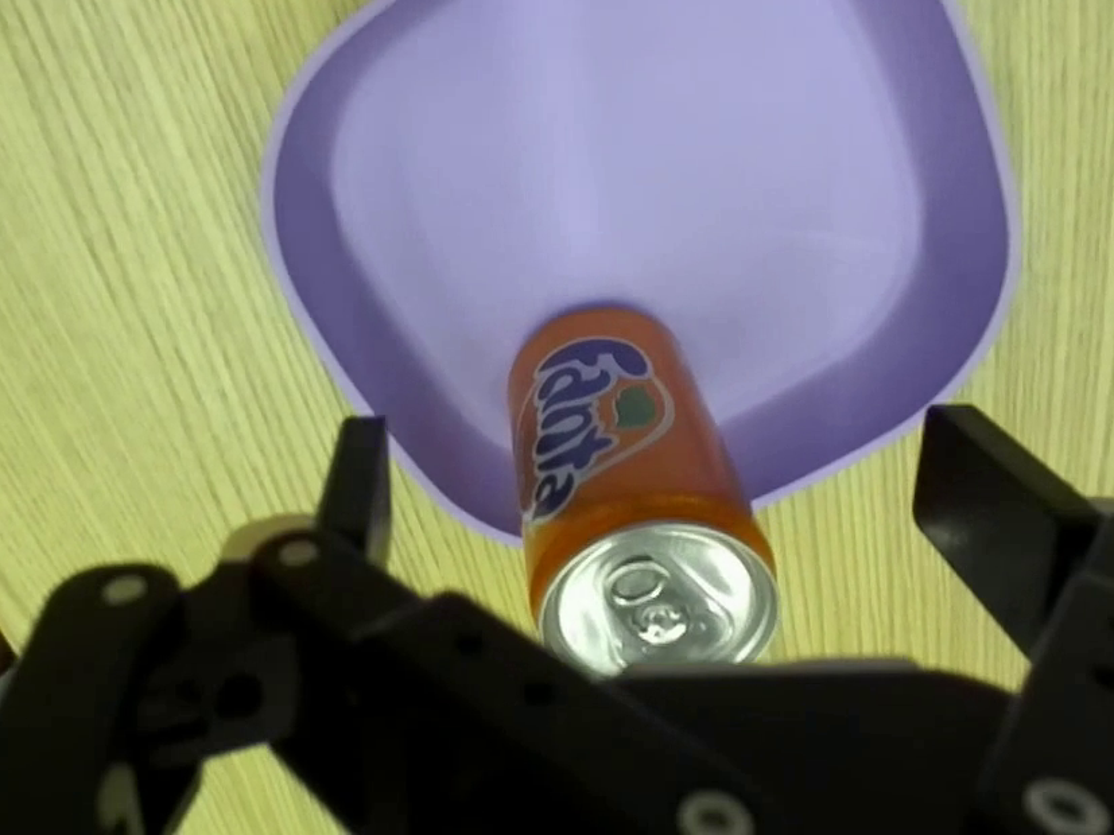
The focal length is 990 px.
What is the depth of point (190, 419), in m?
0.323
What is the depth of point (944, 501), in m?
0.153
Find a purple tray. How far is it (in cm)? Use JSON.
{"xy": [637, 121], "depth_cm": 27.4}
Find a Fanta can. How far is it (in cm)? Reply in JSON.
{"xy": [629, 443], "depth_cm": 24.0}
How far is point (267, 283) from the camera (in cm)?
30.1
